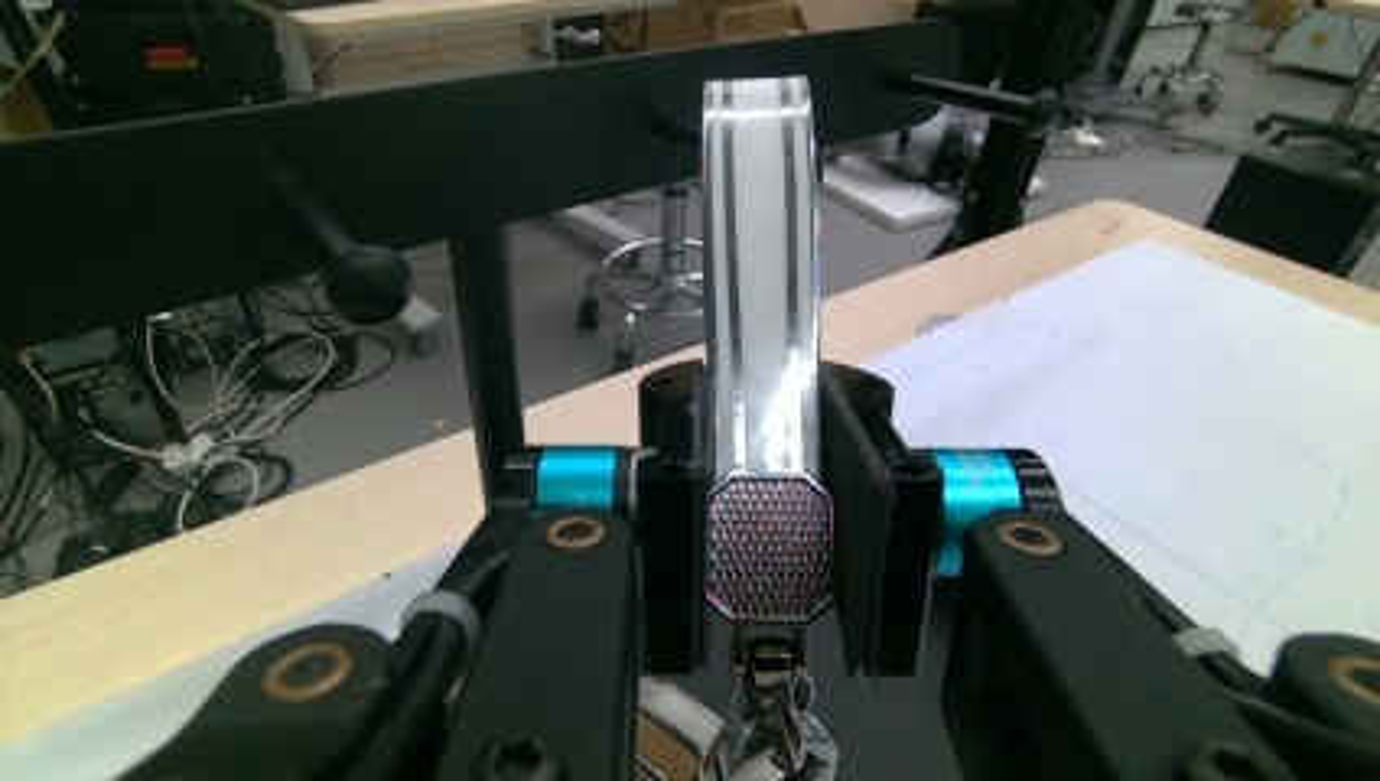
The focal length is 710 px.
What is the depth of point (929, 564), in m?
0.072
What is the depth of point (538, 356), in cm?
149.4
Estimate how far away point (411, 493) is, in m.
0.326
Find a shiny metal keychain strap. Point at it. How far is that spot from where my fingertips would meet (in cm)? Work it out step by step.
Where the fingertips would meet: pixel (754, 429), depth ≈ 11.2 cm
Shiny metal keychain strap: pixel (769, 499), depth ≈ 8.4 cm
Ahead = object depth − fingertip depth = 8.4 − 11.2 = -2.8 cm
Right of the fingertips ≈ -0.1 cm
Down from the fingertips ≈ 0.7 cm
Distance = √(ahead² + right² + down²) = √((-2.8)² + (-0.1)² + 0.7²) = 2.9 cm
